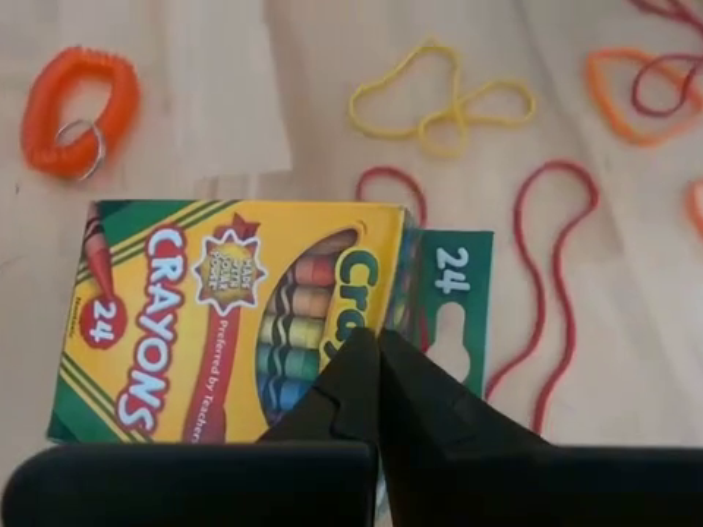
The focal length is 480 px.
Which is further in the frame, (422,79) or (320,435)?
(422,79)

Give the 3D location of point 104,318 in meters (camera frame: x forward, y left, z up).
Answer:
(0.135, 0.072, -0.016)

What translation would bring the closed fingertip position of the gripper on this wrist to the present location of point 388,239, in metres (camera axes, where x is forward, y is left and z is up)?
(0.014, -0.003, 0.025)

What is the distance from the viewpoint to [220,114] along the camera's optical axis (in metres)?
0.203

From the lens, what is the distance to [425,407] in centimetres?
6.9

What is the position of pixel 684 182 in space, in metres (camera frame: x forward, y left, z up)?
(0.233, -0.161, 0.039)

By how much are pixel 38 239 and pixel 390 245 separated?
13.6 cm

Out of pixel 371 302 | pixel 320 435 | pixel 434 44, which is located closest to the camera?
pixel 320 435

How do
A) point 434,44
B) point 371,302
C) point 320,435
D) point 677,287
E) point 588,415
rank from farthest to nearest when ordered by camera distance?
1. point 434,44
2. point 677,287
3. point 588,415
4. point 371,302
5. point 320,435

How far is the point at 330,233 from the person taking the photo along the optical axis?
0.416 feet

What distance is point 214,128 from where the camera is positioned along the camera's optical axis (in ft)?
0.659

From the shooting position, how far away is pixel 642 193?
0.226 m

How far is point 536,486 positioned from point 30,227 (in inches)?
7.61

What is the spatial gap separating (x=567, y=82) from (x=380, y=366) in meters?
0.219

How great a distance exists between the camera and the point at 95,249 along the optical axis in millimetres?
141

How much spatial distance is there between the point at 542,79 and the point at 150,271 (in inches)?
8.28

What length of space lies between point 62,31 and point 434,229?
18.6cm

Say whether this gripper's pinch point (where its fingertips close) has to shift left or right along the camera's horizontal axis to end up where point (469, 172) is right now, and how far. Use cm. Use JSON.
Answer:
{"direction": "right", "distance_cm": 4.6}

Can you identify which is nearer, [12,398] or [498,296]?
[12,398]

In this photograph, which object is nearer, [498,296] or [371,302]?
[371,302]

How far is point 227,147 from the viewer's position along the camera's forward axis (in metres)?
0.199

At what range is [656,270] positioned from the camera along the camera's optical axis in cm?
21.2

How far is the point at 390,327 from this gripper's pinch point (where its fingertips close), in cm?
1.3

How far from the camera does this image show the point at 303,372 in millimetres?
119

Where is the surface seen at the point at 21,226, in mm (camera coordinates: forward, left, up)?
(172, 124, 14)

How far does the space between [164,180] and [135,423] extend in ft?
0.330

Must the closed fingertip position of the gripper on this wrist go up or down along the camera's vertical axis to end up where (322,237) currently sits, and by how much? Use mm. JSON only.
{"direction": "up", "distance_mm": 26}
